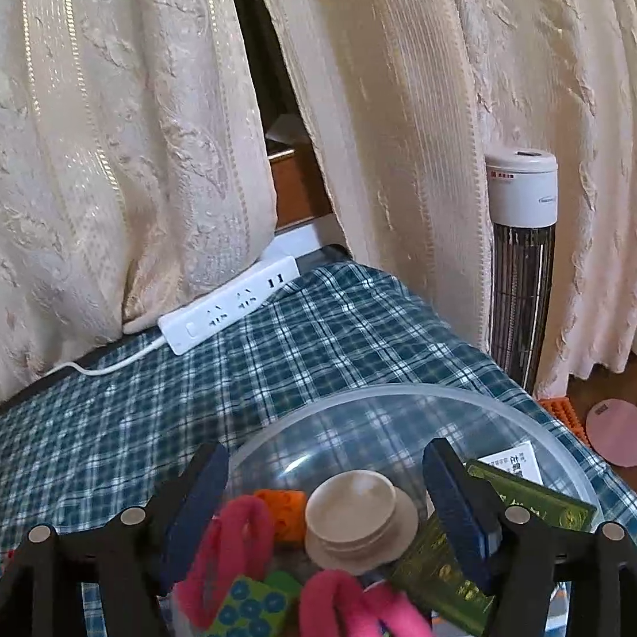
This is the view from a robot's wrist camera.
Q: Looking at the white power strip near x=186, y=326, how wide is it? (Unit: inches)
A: 1.8 inches
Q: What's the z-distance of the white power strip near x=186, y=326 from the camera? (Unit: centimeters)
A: 39.2 centimeters
